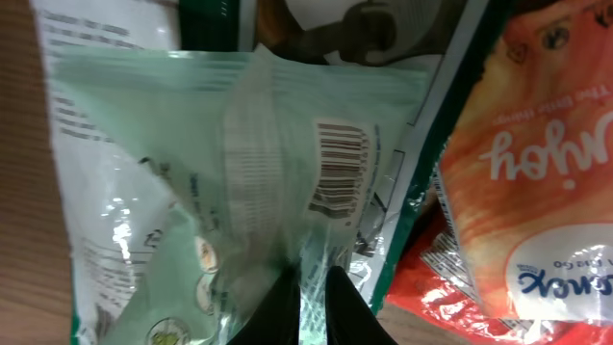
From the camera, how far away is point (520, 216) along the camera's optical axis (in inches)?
2.95

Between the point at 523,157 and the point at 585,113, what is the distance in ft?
0.047

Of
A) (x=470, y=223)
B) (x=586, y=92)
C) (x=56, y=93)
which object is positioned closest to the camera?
(x=586, y=92)

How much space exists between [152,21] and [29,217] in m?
0.108

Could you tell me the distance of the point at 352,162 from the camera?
0.095m

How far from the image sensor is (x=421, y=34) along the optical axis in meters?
0.083

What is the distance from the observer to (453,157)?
3.37 inches

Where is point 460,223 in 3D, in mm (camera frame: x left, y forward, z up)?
(-43, 87, -14)

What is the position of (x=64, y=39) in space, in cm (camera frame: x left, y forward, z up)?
(7.7, 9.9, 4.3)

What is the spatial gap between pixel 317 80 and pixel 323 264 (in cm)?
6.0

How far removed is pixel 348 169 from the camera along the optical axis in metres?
0.095

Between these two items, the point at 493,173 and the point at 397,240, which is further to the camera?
the point at 397,240

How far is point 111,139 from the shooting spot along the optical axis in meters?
0.107

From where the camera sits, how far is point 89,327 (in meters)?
0.143

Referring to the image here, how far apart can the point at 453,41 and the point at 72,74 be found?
11.4 cm

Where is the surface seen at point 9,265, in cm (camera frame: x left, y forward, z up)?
(14.1, 14.8, -4.4)

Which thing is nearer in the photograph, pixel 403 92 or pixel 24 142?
pixel 403 92

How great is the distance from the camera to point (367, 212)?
0.342 feet

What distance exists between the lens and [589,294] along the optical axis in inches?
2.77

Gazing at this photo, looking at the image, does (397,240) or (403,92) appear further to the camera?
(397,240)

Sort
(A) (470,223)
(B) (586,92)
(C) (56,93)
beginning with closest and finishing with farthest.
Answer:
(B) (586,92), (A) (470,223), (C) (56,93)

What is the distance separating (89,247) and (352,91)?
119 millimetres
